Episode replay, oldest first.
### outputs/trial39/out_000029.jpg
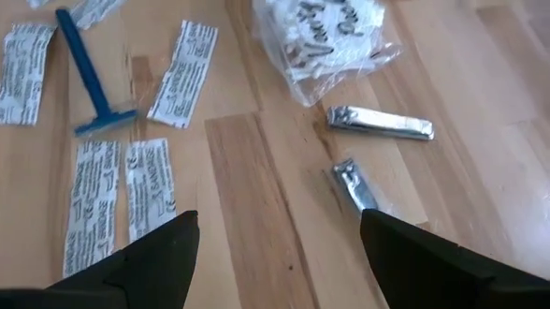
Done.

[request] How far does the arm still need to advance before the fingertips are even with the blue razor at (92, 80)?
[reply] 11.0 centimetres
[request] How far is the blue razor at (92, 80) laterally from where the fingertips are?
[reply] left: 12.0 centimetres
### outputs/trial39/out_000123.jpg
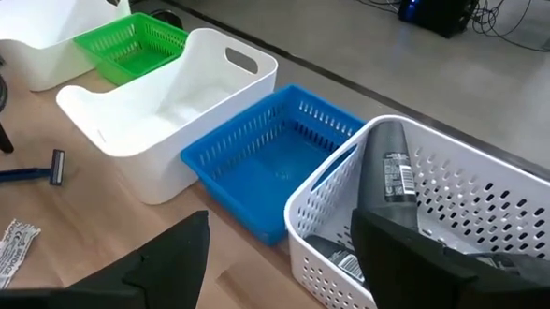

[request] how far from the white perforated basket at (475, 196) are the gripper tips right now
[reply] 20.6 centimetres
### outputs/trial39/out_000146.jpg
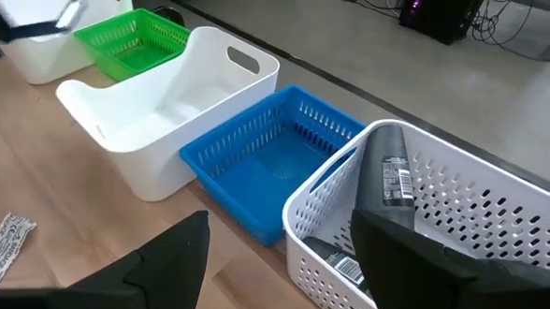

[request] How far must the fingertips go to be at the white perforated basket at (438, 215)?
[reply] 21.6 centimetres
